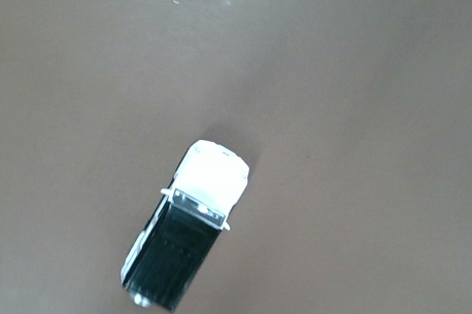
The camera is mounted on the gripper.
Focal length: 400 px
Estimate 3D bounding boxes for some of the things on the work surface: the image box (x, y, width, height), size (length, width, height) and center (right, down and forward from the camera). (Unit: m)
white toy car: [121, 140, 128, 172]; [0.142, 0.051, 0.041]; [-0.043, 0.057, 0.299] m

